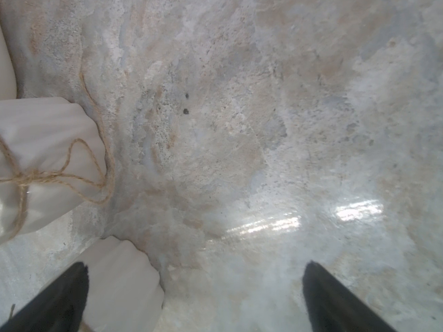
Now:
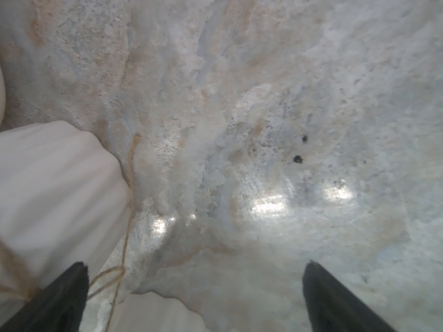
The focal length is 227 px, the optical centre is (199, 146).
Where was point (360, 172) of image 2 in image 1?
[224, 115]
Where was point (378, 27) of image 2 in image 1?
[211, 16]
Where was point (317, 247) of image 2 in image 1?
[211, 180]
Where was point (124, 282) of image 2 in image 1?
[94, 229]
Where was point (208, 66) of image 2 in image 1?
[125, 53]
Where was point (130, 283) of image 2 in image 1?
[97, 230]
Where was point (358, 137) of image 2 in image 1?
[217, 89]
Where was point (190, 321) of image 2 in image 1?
[136, 256]
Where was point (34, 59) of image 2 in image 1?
[33, 63]
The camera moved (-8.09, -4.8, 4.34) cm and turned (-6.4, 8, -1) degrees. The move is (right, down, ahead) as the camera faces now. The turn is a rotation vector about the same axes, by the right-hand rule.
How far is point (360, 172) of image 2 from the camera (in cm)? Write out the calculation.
Match in image 1: (224, 115)
Lens distortion: small
With the camera's turn undone = (224, 115) rotated by (6.4, -8, 1) degrees = (193, 89)
Parallax in x = 193 - 360 = -167 px
Pixels from centre = 193 - 199 = -6 px
Depth = (focal length * move right - pixels from centre * move ahead) / parallax = (227 * (-8.09) - (-6) * 4.34) / (-167) = (-1836.43 - (-26.04)) / (-167) = -1810.39 / (-167) = 10.8 cm
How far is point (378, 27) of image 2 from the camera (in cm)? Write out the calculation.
Match in image 1: (211, 16)
Lens distortion: small, but non-square pixels can throw off triangulation
Depth by eye: about 8.9 cm
